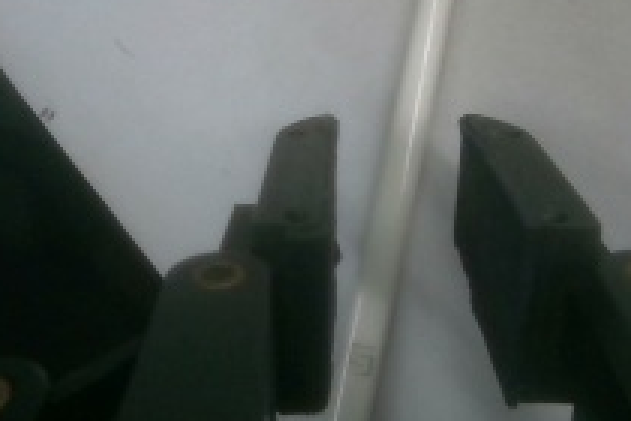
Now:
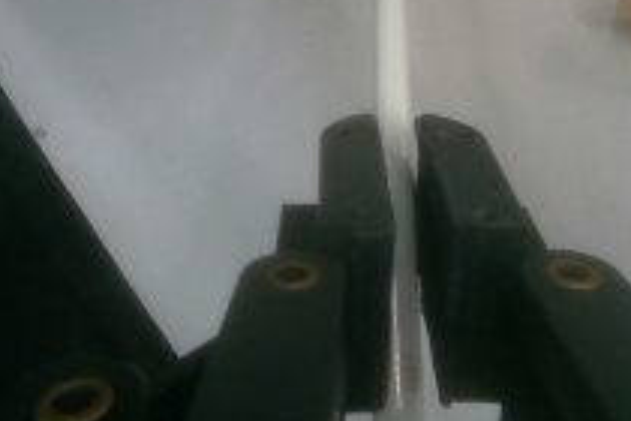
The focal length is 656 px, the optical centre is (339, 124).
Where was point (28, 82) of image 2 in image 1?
[29, 56]
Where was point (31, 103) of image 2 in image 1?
[35, 82]
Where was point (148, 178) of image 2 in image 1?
[185, 159]
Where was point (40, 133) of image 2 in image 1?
[48, 115]
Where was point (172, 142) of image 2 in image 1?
[210, 111]
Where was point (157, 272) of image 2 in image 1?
hidden
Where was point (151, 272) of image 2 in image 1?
hidden
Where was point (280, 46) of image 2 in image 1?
out of view
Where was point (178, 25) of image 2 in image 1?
out of view
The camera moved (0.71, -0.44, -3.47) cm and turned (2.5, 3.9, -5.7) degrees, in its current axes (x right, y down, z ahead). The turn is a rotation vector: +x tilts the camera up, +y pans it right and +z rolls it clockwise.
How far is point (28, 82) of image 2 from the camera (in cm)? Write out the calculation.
Same point in image 1: (29, 56)
Lens distortion: small
Without the rotation = (29, 56) rotated by (-2.5, -3.9, 5.7) degrees = (-19, 49)
Disparity in x = -19 - 28 = -47 px
Pixels from centre = -19 - 339 = -358 px
Depth = (focal length * move right - pixels from centre * move ahead) / disparity = (656 * 0.71 - (-358) * (-3.47)) / (-47) = (465.76 - 1242.26) / (-47) = -776.5 / (-47) = 16.5 cm
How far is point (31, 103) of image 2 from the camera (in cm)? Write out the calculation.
Same point in image 1: (35, 82)
Lens distortion: small
Without the rotation = (35, 82) rotated by (-2.5, -3.9, 5.7) degrees = (-16, 77)
Disparity in x = -16 - 31 = -47 px
Pixels from centre = -16 - 339 = -355 px
Depth = (focal length * move right - pixels from centre * move ahead) / disparity = (656 * 0.71 - (-355) * (-3.47)) / (-47) = (465.76 - 1231.85) / (-47) = -766.09 / (-47) = 16.3 cm
